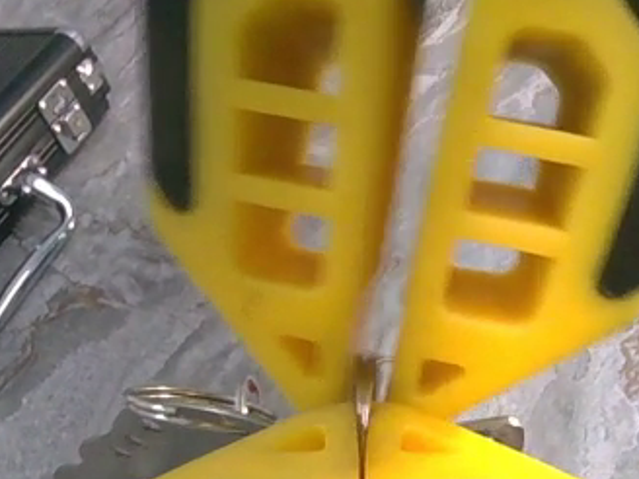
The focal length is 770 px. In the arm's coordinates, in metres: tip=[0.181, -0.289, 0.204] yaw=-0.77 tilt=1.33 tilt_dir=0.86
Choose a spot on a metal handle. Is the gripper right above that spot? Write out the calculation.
Metal handle: at (28, 182)
Spot straight below the gripper: below the image
Error right in the image ~ -0.224 m
Error up in the image ~ 0.271 m
Image right, in the arm's axes = (cos(yaw), sin(yaw)) = (cos(-0.77), sin(-0.77)) = (0.718, -0.696)
Image up, in the arm's axes = (-sin(yaw), cos(yaw)) = (0.696, 0.718)
Move = error right * image right + error up * image up = -0.224 * (0.718, -0.696) + 0.271 * (0.696, 0.718) = (0.028, 0.350) m
New position = tip + move = (0.181, -0.289) + (0.028, 0.350) = (0.209, 0.061) m
Distance to move = sqrt(0.028**2 + 0.350**2) = 0.351 m
Lined up (within 0.02 m)? 0.351 >= 0.02, so no
